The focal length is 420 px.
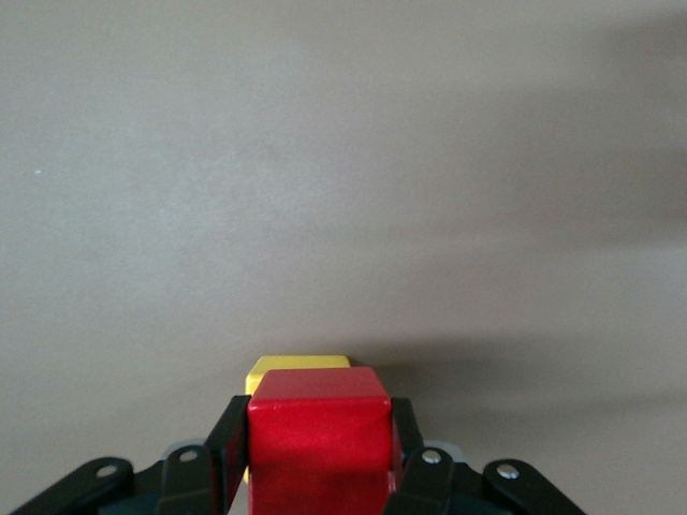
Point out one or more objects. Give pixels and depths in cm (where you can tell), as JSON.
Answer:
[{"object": "yellow cube", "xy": [284, 363]}, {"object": "red block", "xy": [319, 440], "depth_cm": 13.9}]

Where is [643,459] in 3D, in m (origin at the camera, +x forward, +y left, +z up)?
(0.257, -0.185, -0.123)

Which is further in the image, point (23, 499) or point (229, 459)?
point (23, 499)

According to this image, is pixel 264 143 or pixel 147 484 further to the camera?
pixel 264 143

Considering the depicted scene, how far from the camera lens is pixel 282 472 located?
0.452 ft

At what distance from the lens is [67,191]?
0.768ft

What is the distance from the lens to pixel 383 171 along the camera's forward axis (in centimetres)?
24.8

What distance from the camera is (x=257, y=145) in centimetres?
24.3

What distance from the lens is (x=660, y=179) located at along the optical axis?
0.26m

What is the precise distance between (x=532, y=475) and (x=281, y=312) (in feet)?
0.54

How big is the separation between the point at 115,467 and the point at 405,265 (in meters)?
0.18

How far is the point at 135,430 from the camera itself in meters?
0.23

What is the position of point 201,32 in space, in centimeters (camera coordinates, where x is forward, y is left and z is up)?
(24.2, 8.5, 13.4)

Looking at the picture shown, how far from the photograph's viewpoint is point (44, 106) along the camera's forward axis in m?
0.23

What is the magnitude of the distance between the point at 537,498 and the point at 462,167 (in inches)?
7.65

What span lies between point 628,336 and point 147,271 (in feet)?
0.96

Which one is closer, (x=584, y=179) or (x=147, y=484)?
(x=147, y=484)

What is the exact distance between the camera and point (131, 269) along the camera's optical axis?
236mm
